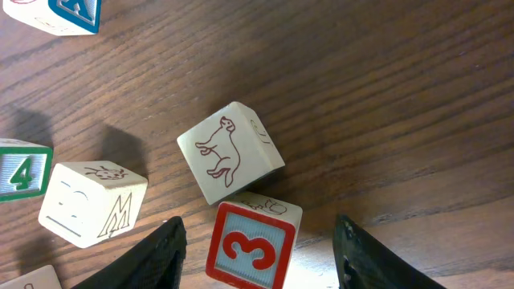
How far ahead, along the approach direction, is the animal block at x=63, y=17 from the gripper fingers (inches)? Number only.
2.9
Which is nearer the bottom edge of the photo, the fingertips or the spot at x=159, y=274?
the spot at x=159, y=274
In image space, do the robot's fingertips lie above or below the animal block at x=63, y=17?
below
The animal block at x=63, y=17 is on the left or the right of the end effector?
left
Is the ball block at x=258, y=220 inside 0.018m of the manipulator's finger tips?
yes
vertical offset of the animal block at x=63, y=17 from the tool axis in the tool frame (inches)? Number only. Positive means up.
3.0
